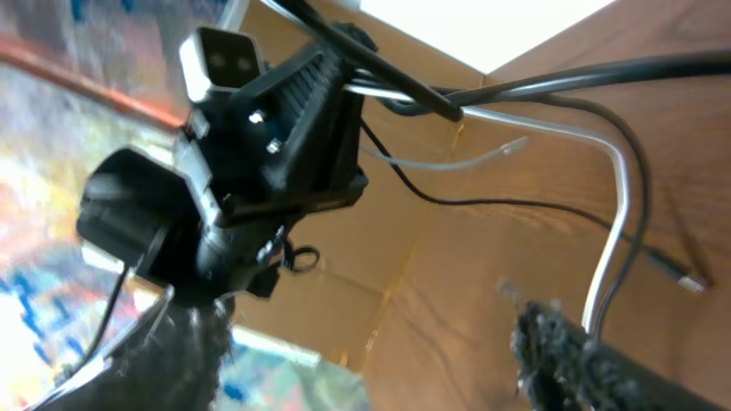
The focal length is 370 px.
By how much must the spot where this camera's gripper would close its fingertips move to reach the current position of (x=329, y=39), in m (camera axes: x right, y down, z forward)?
(-0.014, -0.107, 0.068)

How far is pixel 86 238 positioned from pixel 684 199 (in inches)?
18.47

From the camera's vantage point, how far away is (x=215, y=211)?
0.585 feet

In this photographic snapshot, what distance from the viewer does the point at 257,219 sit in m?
0.20

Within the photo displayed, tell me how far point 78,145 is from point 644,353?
104.8 centimetres

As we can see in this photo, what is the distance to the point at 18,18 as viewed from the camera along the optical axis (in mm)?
796

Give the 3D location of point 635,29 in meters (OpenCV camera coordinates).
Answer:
(0.344, -0.219, 0.462)

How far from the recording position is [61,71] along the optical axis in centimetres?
81.3

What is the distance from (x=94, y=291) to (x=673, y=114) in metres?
1.09

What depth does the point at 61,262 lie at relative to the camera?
32.89 inches

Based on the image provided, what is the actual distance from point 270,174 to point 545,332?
0.14 m

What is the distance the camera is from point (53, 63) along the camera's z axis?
81.0 cm

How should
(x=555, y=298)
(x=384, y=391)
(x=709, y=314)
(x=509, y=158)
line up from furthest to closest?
(x=384, y=391)
(x=509, y=158)
(x=555, y=298)
(x=709, y=314)

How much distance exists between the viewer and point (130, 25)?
82.4 centimetres

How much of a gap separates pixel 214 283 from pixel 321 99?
15.6cm

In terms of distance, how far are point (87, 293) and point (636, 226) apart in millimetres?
1041

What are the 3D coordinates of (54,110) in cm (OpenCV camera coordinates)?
(-68.5, -20.7, 81.7)

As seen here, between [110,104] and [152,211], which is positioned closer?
[152,211]

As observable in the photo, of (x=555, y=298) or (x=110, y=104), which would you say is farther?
(x=110, y=104)

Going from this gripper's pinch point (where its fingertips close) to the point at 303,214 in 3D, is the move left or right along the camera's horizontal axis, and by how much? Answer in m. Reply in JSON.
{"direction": "left", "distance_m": 0.034}

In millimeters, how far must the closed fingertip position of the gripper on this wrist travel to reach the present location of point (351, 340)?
886

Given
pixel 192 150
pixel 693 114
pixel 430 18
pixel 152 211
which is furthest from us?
pixel 430 18

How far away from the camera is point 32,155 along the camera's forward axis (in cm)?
81.6

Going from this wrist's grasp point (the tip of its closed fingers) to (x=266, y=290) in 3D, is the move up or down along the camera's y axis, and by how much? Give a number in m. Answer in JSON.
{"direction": "down", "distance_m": 0.033}

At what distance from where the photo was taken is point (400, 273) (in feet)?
3.03

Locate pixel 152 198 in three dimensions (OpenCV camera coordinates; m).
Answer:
(-0.137, -0.003, 0.241)

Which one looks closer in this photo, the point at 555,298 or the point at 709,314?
the point at 709,314
